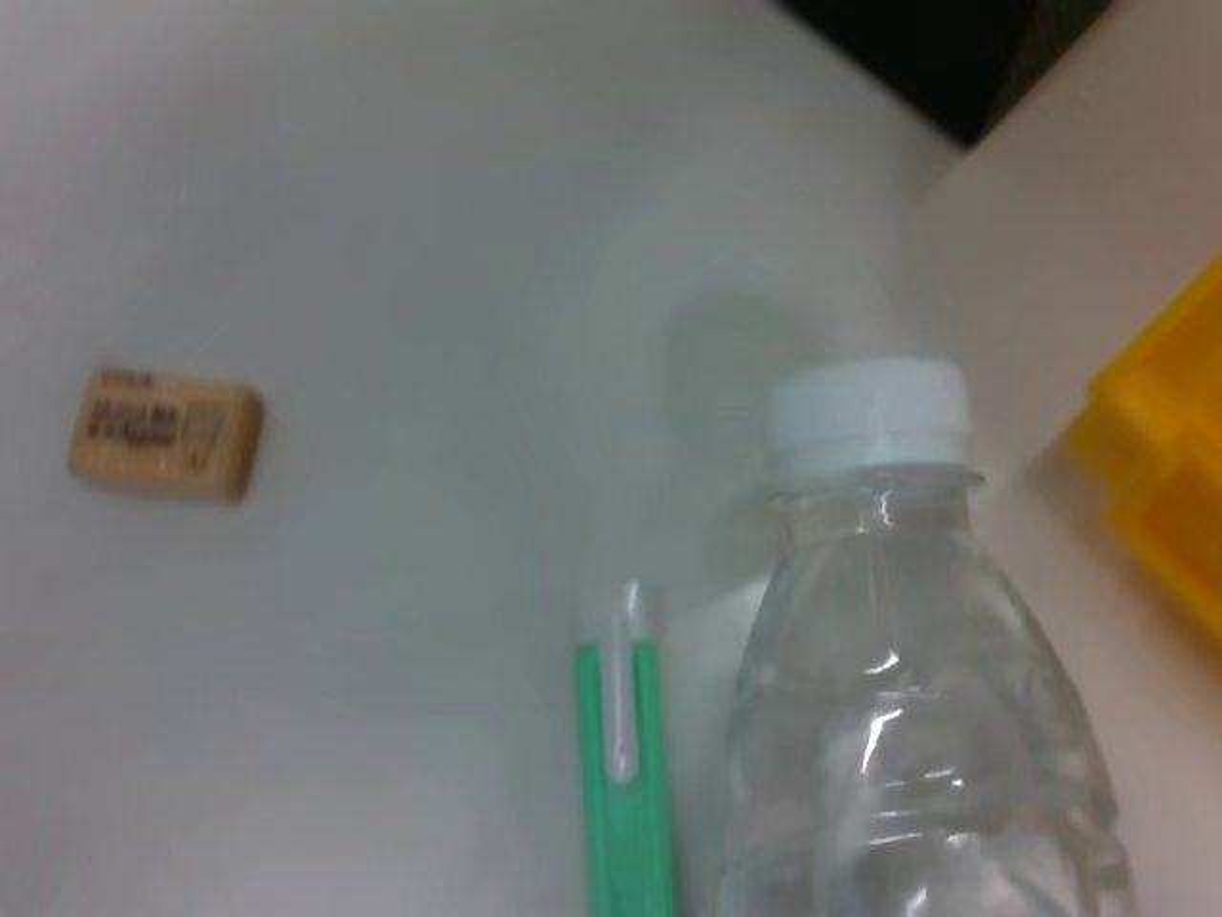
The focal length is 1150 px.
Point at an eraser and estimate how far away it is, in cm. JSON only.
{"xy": [165, 434], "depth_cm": 22.8}
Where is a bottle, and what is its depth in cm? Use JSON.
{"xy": [917, 765], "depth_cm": 17.9}
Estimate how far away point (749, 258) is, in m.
0.244
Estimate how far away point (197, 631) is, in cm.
22.8
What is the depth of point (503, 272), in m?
0.246
